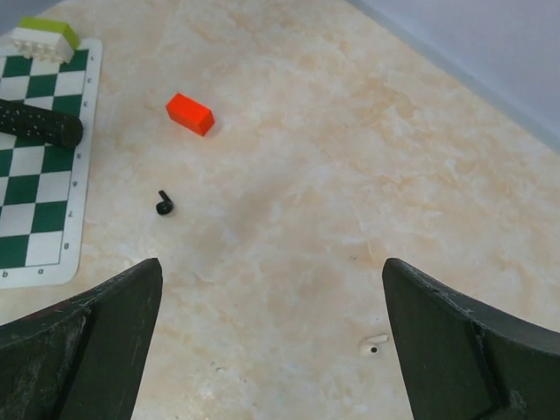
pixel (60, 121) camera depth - 42.7 centimeters
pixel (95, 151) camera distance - 45.6 centimeters
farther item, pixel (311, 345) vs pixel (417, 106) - pixel (417, 106)
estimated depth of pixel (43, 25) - 49.1 centimeters
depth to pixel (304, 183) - 43.3 centimeters
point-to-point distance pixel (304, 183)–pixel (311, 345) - 17.2 centimeters
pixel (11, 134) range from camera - 44.3 centimeters
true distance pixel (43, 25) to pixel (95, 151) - 19.1 centimeters
